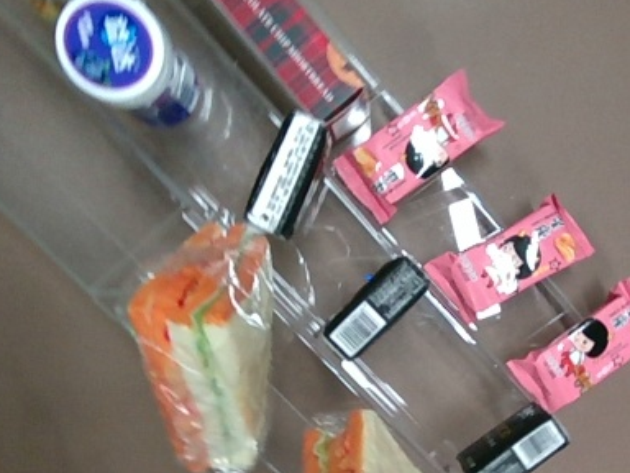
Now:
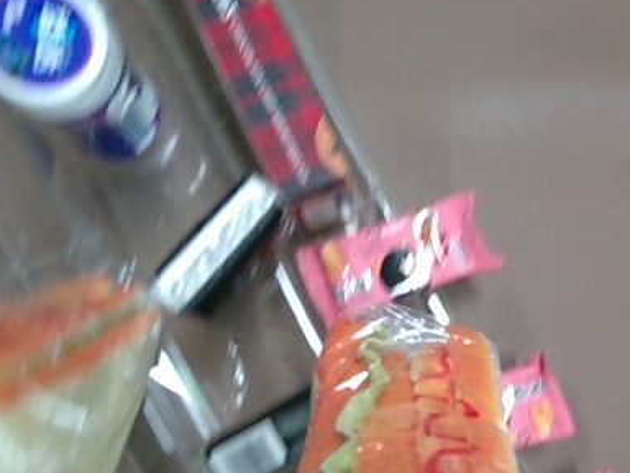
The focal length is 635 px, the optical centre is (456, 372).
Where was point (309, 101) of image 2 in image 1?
[314, 29]
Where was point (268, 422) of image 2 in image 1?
[364, 299]
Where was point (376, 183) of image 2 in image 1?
[377, 81]
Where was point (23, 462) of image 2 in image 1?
[237, 360]
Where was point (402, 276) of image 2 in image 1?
[424, 159]
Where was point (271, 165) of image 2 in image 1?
[299, 94]
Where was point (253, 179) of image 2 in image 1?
[297, 112]
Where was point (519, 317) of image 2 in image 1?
[525, 166]
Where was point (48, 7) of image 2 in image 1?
[108, 18]
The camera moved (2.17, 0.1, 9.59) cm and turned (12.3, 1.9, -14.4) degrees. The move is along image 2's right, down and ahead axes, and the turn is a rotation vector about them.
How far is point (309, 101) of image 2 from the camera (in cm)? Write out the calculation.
Match in image 1: (314, 29)
Lens distortion: small
With the camera's turn undone = (314, 29) rotated by (-12.3, -1.9, 14.4) degrees = (372, 162)
Parallax in x = 372 - 309 = 63 px
Pixels from centre = 372 - 456 = -84 px
Depth = (focal length * move right - pixels from centre * move ahead) / parallax = (635 * 2.17 - (-84) * 9.59) / 63 = (1377.95 - (-805.56)) / 63 = 2183.51 / 63 = 34.7 cm
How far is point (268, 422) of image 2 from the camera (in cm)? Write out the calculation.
Match in image 1: (364, 299)
Lens distortion: small
With the camera's turn undone = (364, 299) rotated by (-12.3, -1.9, 14.4) degrees = (347, 411)
Parallax in x = 347 - 268 = 79 px
Pixels from centre = 347 - 456 = -109 px
Depth = (focal length * move right - pixels from centre * move ahead) / parallax = (635 * 2.17 - (-109) * 9.59) / 79 = (1377.95 - (-1045.31)) / 79 = 2423.26 / 79 = 30.7 cm
